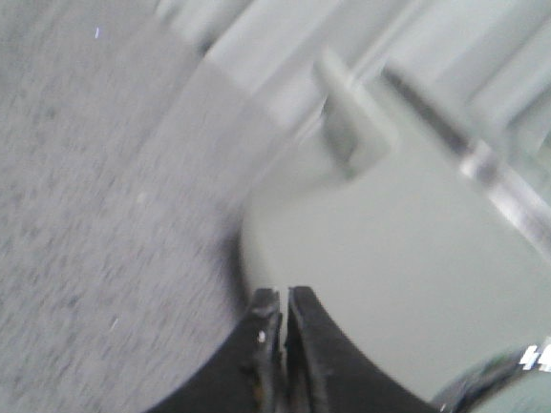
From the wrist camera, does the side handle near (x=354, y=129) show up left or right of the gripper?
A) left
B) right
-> B)
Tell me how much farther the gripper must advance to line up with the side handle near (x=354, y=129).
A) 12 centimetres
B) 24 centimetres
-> A)
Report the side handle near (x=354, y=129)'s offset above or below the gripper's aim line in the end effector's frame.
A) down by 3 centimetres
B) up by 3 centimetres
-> B)
